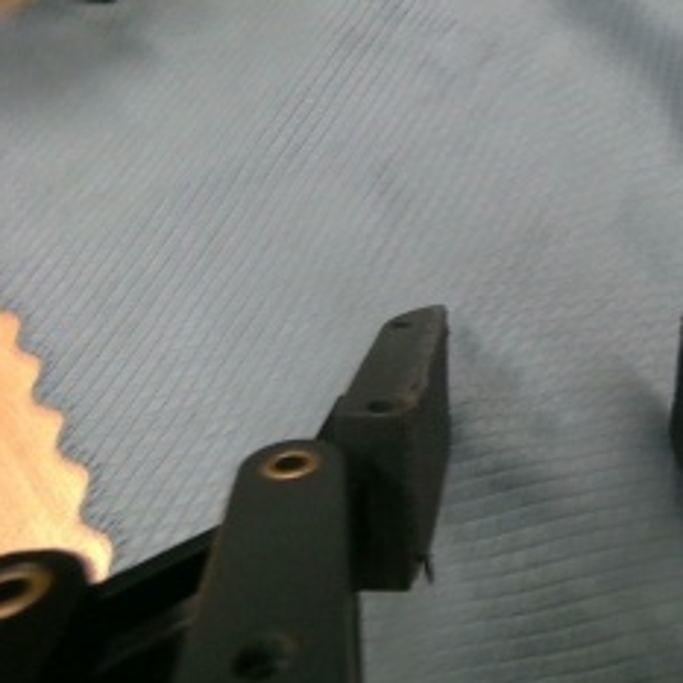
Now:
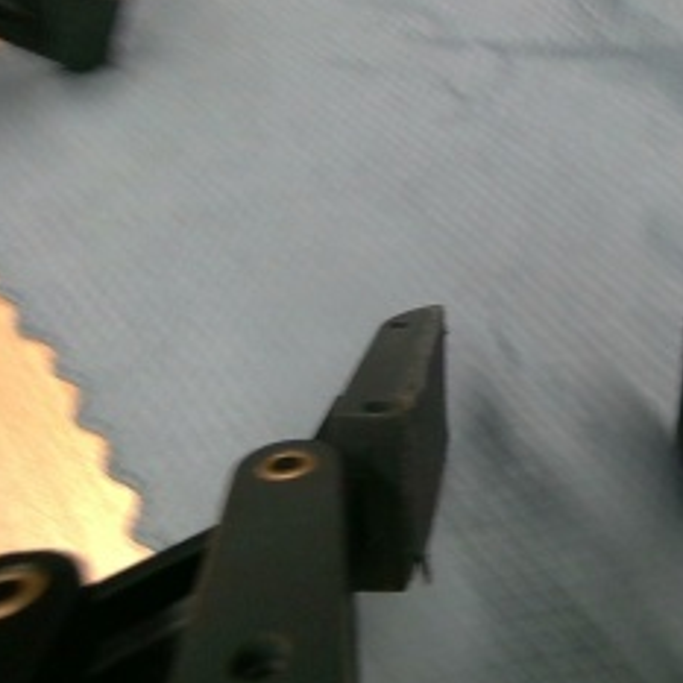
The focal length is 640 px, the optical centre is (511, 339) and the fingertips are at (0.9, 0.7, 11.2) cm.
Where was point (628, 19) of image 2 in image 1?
out of view
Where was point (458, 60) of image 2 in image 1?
[442, 35]
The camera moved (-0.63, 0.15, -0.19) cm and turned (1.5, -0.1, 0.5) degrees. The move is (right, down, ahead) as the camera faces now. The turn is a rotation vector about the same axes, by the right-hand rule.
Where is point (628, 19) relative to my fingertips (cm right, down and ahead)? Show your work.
Same point in image 1: out of view, so can't triangulate
Estimated depth ≈ 17.2 cm
Right of the camera = (x - centre x) × depth / focal length = (628 - 511) × 17.2 / 640 = 3.1 cm
Down from the camera = (y - centre y) × depth / focal length = (19 - 339) × 17.2 / 640 = -8.6 cm
Offset = (right, down, depth) - fingertips = (3.1, -8.6, 17.2) - (0.9, 0.7, 11.2) = (2.2, -9.3, 6.0) cm
Would closing now pinch that exact spot? no
